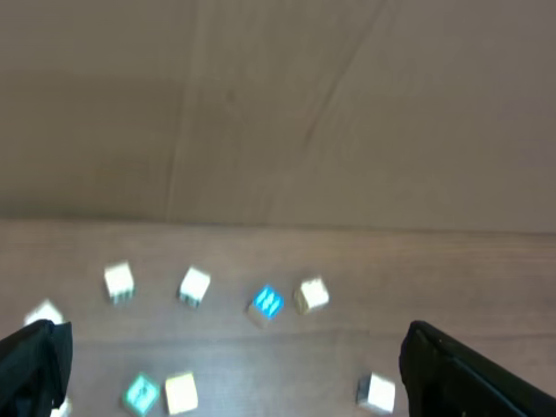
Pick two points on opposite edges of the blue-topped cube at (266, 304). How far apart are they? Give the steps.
True size ~ 4.5 cm
Edges: (253, 318), (278, 293)
Size in the image = sqrt((278 - 253)**2 + (318 - 293)**2) = 35 px
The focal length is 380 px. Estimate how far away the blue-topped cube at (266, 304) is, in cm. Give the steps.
Distance from the camera = focal length * true size / size in the image = 380 * 4.5 / 35 = 48.9 cm
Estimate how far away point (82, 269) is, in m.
0.480
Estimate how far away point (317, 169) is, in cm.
45.8
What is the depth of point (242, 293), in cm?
50.3
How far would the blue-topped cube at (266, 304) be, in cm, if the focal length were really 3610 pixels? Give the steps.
Distance from the camera = focal length * true size / size in the image = 3610 * 4.5 / 35 = 464.1 cm
